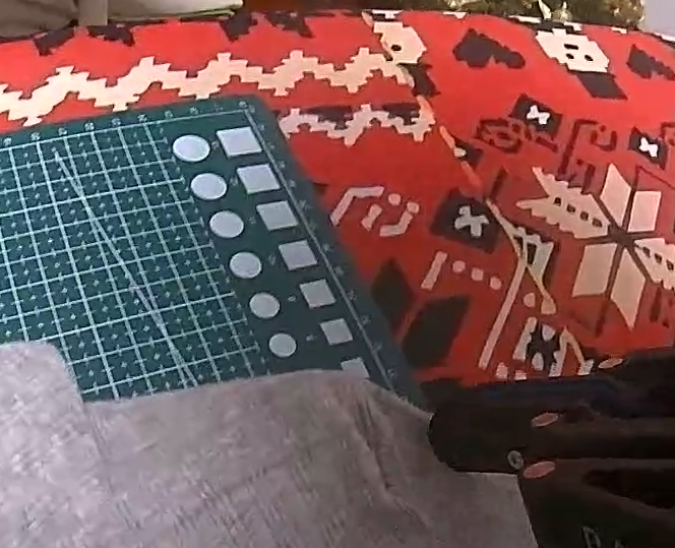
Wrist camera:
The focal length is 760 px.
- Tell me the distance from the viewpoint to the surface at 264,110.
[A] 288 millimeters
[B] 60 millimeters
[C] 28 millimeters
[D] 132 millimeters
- [A]
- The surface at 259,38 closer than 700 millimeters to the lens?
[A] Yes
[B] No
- [A]
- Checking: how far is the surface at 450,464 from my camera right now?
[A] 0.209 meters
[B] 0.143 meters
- [A]
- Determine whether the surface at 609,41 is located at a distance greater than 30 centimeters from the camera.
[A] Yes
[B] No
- [A]
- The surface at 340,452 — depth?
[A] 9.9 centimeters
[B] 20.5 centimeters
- [B]
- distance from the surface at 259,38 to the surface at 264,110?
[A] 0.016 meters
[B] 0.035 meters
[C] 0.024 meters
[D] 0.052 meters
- [D]
